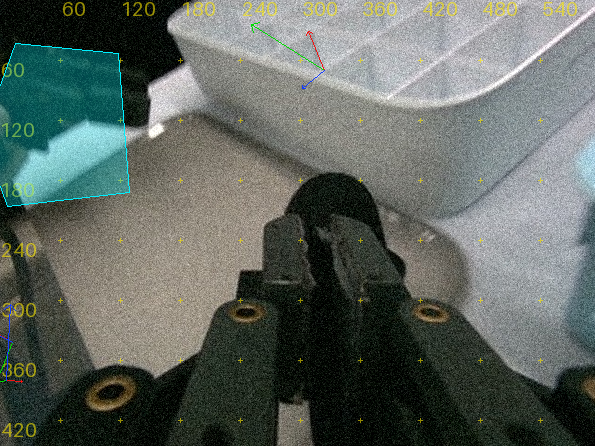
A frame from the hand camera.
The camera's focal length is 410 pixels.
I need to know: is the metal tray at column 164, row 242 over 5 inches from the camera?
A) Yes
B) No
A)
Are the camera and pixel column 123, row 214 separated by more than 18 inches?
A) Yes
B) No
B)
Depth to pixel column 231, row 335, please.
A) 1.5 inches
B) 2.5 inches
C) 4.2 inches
B)
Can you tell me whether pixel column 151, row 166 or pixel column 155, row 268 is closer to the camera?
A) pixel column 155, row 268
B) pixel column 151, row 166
A)
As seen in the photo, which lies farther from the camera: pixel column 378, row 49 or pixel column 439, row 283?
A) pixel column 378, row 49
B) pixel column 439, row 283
A)
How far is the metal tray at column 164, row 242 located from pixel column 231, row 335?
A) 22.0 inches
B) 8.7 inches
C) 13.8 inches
B)
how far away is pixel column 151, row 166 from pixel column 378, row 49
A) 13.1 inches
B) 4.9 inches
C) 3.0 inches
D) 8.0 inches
D)
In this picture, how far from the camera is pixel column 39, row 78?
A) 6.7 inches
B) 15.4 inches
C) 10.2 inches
C)
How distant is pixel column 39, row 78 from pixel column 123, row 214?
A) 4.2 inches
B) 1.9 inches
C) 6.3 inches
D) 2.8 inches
A)
